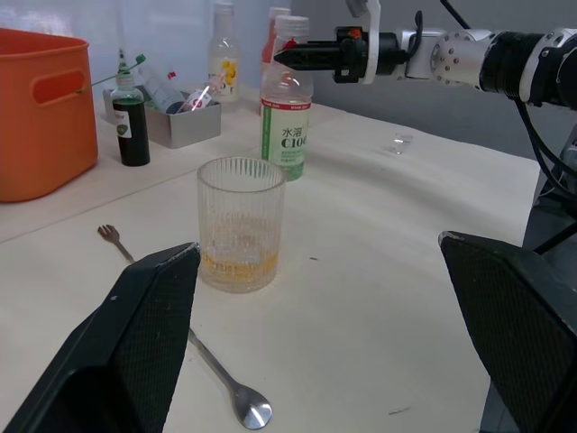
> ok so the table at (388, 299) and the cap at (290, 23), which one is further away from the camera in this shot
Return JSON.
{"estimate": "cap"}
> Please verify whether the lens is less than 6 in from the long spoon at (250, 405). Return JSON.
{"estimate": false}
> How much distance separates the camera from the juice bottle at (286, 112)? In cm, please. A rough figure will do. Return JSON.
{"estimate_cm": 45}
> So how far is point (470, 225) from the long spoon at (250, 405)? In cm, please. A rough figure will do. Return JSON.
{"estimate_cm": 33}
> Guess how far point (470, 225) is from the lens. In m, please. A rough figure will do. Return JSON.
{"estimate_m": 0.42}
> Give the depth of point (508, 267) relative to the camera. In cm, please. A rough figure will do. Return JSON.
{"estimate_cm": 7}
